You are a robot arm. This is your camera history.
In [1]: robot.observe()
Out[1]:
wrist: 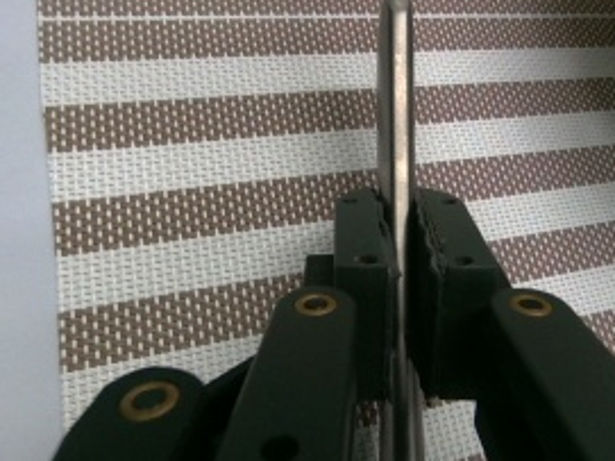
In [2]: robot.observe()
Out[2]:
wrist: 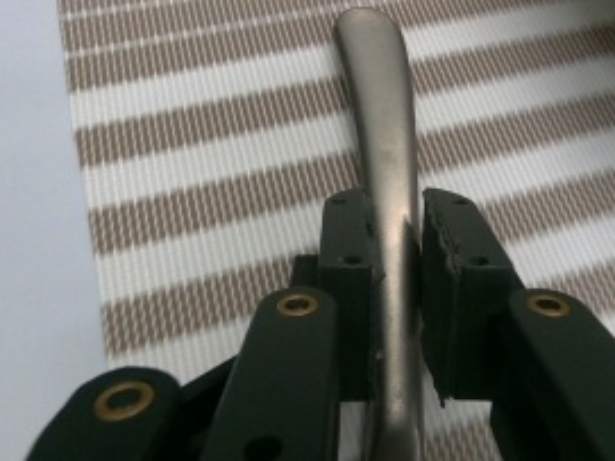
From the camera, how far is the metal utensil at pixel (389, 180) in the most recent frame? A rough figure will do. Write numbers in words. ten centimetres
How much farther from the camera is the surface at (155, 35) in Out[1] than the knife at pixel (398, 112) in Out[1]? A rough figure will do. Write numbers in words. three centimetres
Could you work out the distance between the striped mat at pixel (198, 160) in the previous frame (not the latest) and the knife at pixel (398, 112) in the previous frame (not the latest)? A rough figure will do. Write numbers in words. five centimetres
